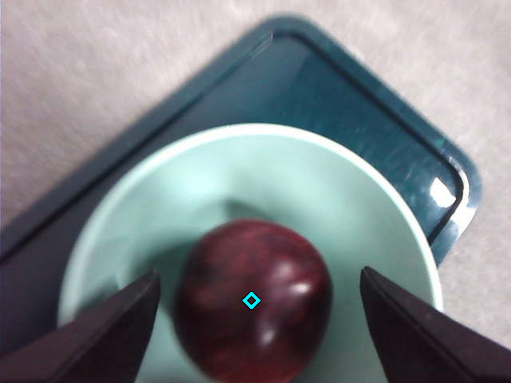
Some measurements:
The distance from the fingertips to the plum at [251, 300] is 1.1 centimetres.
